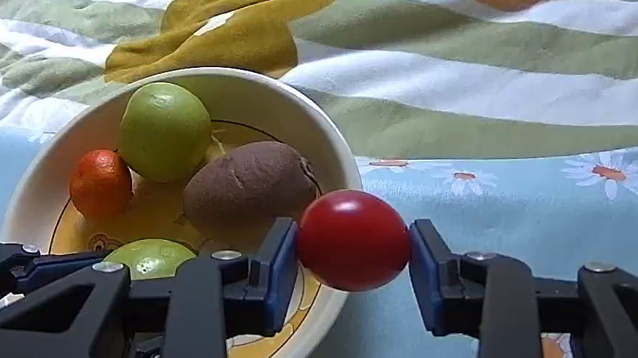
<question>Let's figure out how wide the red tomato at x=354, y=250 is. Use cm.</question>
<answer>~3 cm</answer>
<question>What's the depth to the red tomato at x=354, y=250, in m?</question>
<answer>~0.13 m</answer>
